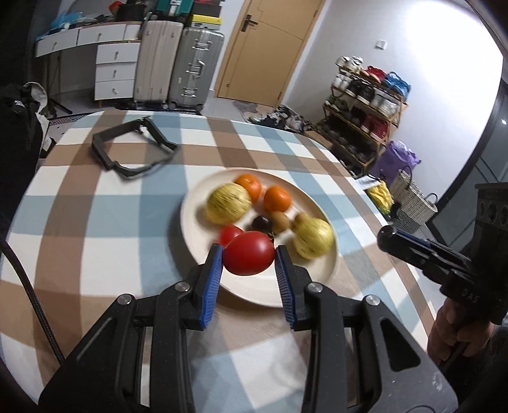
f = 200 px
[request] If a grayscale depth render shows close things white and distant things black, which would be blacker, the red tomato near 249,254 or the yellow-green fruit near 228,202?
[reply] the yellow-green fruit
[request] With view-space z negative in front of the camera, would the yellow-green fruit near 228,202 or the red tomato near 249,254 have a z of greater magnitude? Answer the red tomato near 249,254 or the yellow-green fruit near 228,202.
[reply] the yellow-green fruit
